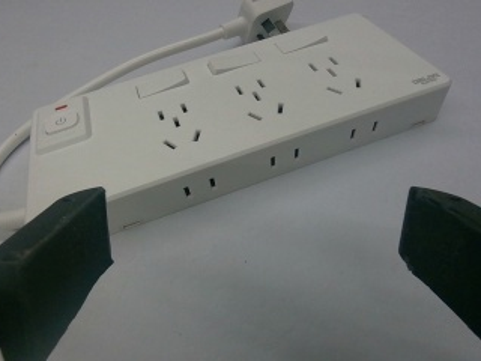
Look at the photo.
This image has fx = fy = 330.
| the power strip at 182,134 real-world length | 20.8 cm |
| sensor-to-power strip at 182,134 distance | 16.1 cm |
